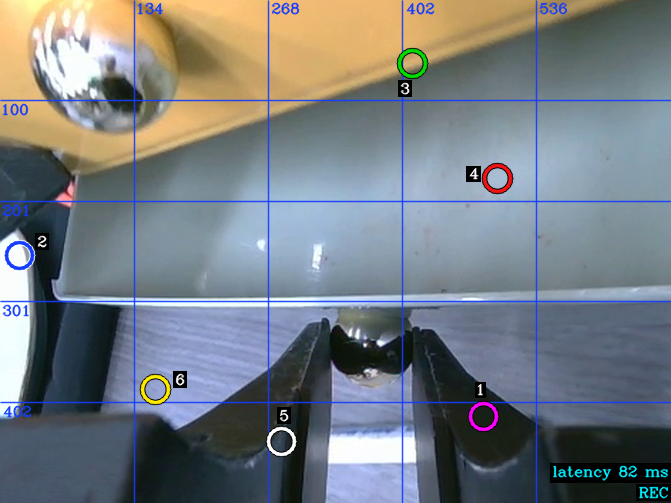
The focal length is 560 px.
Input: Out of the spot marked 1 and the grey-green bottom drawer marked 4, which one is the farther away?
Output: The grey-green bottom drawer marked 4 is the more distant one.
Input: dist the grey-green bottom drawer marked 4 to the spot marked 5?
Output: I get 11.8 cm.
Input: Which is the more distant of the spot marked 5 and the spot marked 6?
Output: The spot marked 6 is the more distant one.
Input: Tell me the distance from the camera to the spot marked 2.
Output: Looks like 41.8 cm.
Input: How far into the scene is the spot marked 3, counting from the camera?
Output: The depth is 9.9 cm.
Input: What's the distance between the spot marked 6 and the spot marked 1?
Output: 26.8 cm
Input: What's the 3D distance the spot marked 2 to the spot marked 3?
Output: I get 40.0 cm.
